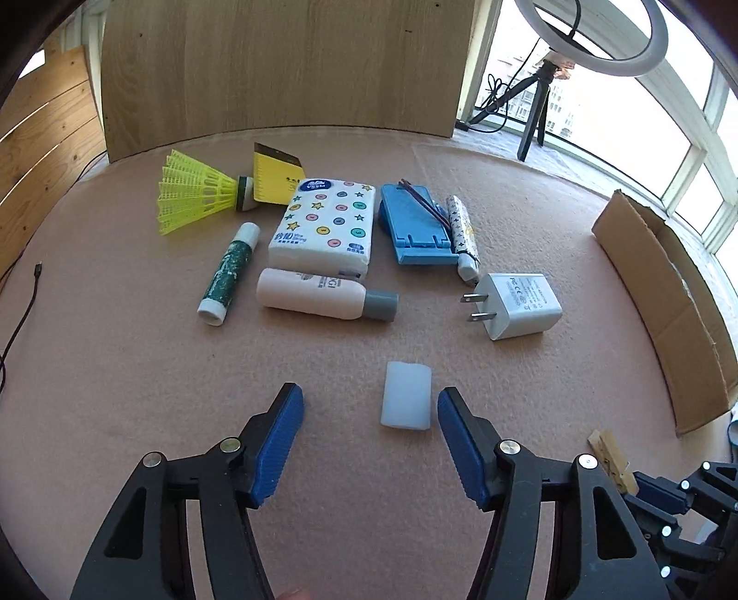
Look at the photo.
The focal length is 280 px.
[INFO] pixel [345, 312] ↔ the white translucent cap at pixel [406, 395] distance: 0.050 m
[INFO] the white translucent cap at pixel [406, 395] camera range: 0.121 m
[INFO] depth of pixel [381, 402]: 0.126 m
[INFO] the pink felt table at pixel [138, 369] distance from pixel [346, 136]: 0.317 m
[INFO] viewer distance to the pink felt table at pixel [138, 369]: 0.115 m
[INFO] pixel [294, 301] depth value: 0.136 m
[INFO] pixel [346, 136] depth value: 0.292 m
